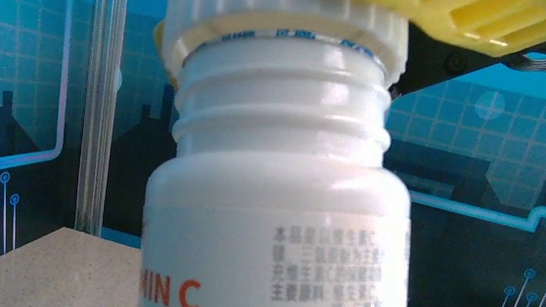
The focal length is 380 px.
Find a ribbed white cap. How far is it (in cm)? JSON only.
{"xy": [215, 0], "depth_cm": 5.3}
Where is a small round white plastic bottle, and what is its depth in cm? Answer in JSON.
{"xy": [274, 271], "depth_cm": 5.0}
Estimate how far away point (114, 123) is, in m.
0.723
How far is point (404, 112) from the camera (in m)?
0.620
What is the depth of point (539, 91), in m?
0.579
